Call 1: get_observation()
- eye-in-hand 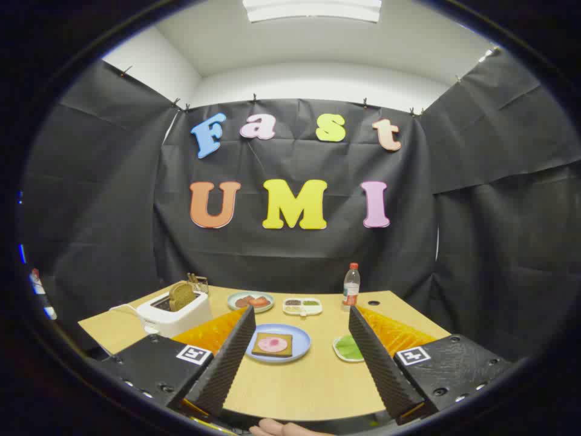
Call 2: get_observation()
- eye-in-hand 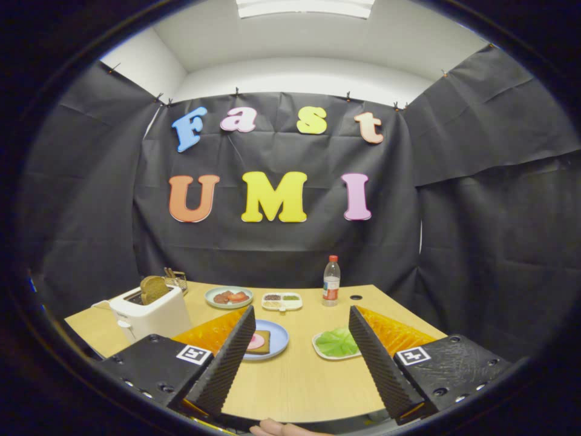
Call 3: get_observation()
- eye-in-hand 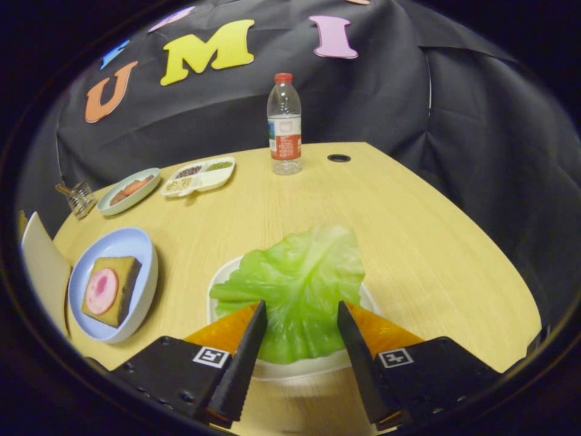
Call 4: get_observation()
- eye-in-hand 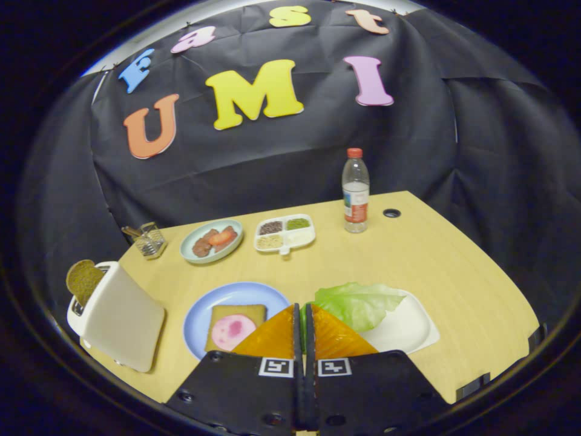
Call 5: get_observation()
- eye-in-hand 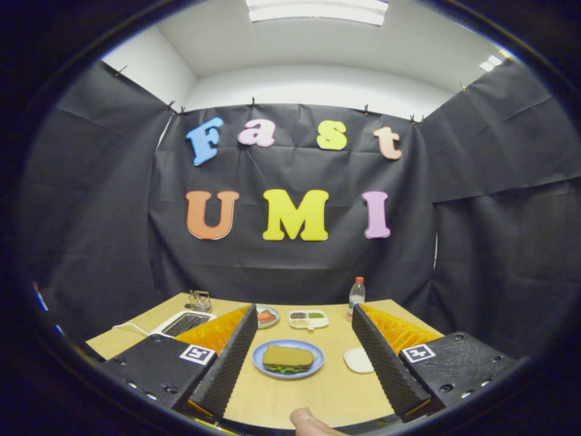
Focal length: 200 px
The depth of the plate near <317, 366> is 0.369 m.
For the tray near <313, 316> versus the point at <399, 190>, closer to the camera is the tray near <313, 316>.
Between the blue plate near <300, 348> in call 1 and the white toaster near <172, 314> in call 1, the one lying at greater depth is the blue plate.
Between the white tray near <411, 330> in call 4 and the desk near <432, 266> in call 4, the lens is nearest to the white tray.
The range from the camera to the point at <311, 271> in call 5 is 1.030 m.
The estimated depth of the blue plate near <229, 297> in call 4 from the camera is 0.336 m.
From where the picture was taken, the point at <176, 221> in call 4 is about 0.816 m away.
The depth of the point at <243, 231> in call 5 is 1.056 m.
